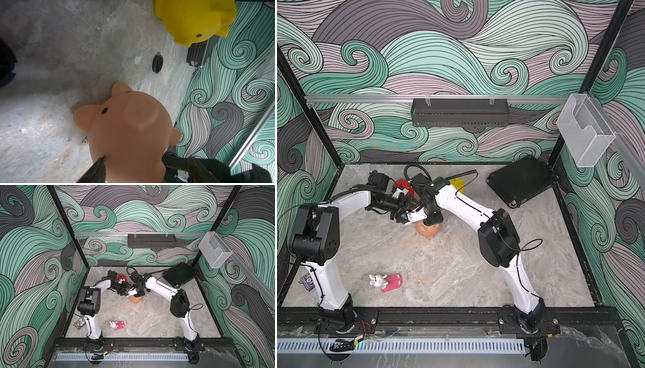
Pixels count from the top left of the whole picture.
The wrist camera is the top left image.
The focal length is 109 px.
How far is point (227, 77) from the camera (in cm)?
62.1
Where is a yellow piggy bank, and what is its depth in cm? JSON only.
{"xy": [195, 18], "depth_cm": 14.3}
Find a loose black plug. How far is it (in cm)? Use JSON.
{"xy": [157, 65], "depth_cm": 24.1}
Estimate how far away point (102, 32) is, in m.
0.121
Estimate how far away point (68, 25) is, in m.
0.095
